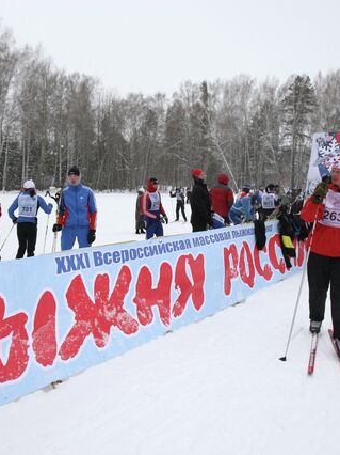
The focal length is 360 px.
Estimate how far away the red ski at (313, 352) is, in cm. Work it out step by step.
Edge pixels: (316, 334), (309, 375)
Physical size ≈ 39.7 cm
Apparent size = √((316 - 309)² + (375 - 334)²) = 42 px
Distance from the camera = focal length · physical size / apparent size = 360 · 39.7 / 42 = 340.3 cm
